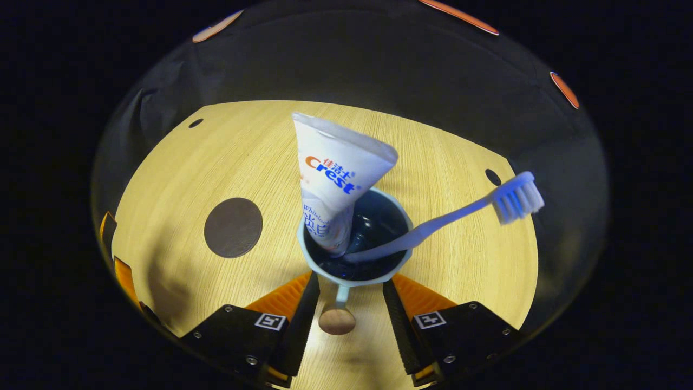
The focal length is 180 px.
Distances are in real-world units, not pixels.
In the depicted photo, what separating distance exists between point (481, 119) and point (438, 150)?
5.79 inches

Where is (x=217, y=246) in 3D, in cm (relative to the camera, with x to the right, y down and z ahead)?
(-16.6, 6.8, 16.6)

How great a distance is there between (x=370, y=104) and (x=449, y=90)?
17.7 cm

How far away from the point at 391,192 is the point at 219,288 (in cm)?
27.4

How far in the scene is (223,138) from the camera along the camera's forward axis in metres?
0.265

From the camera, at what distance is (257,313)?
0.065 meters

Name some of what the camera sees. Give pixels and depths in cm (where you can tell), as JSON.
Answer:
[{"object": "coaster", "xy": [233, 227], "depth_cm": 18.3}, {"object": "white toothpaste tube", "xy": [333, 173]}, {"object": "pale blue cup", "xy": [324, 268]}, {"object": "light blue toothbrush", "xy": [459, 212]}, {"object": "wooden desktop", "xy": [244, 157], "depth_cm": 24.4}]

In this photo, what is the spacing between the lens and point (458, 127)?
11.98 inches

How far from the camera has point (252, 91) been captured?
307mm

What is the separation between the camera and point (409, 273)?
7.05 inches

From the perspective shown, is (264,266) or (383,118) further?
(383,118)

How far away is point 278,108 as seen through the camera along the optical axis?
326mm

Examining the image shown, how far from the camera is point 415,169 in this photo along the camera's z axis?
265 millimetres

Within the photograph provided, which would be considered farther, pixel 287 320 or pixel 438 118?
pixel 438 118

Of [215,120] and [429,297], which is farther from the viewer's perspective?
[215,120]

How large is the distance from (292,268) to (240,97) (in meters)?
0.497

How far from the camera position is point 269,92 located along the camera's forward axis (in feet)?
1.036

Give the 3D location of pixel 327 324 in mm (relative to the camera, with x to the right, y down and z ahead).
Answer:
(-11, 79, 72)
